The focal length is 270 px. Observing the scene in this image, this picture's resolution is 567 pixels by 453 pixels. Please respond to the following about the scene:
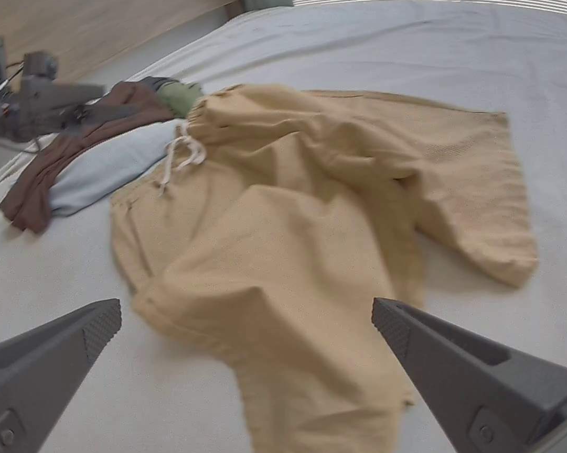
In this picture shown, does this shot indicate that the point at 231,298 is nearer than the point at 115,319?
No

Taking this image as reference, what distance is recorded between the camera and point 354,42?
0.520 meters

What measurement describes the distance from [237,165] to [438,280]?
0.782 ft

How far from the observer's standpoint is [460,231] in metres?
0.181

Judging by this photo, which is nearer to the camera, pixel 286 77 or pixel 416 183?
pixel 416 183

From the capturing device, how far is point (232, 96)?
37.2 cm

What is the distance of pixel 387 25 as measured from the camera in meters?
0.558

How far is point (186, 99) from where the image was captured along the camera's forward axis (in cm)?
45.3

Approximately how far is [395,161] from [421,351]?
14.7 cm

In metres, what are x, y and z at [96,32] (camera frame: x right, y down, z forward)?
(-0.629, -0.633, 0.621)

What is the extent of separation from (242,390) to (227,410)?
0.017 metres

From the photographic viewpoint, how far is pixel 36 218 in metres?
0.321

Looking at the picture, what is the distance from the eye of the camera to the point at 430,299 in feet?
0.630

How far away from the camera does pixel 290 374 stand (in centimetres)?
17.6

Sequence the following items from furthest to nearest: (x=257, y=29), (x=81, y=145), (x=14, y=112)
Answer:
(x=257, y=29)
(x=81, y=145)
(x=14, y=112)

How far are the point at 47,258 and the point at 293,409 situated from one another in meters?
0.360

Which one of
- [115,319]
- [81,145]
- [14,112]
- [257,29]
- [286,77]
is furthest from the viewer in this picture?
[257,29]

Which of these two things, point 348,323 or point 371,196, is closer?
point 348,323

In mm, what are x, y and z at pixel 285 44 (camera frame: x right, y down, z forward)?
(16, -472, 607)

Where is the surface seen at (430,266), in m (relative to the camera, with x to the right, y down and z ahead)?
(0.114, 0.035, 0.204)

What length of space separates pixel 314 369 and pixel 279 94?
13.53 inches

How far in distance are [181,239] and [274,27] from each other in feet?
2.749

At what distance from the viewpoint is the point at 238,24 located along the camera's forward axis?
35.25 inches
